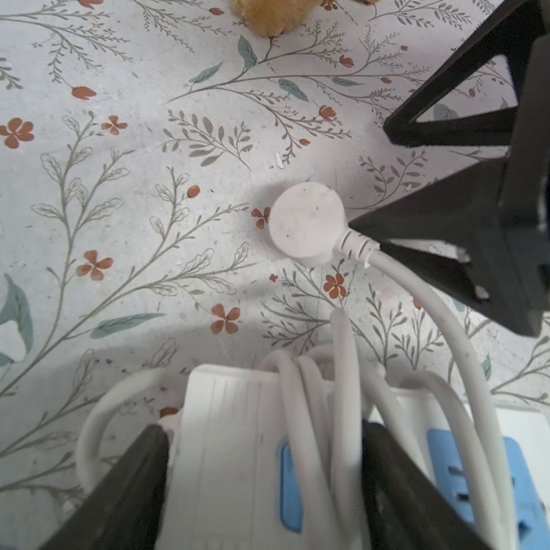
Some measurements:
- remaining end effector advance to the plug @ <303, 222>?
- Only counting the approach direction, the plug @ <303, 222> is forward of the fingertip plane by 7.9 cm.
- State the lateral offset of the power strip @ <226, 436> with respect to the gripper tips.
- Seen from the wrist camera, the power strip @ <226, 436> is offset from the fingertips by 1.2 cm left.
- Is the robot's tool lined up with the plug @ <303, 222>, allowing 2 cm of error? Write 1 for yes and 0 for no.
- 0
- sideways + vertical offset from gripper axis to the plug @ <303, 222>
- Aligning the claw with the plug @ <303, 222> in the end effector's frame takes 1.5 cm right and 3.3 cm up.
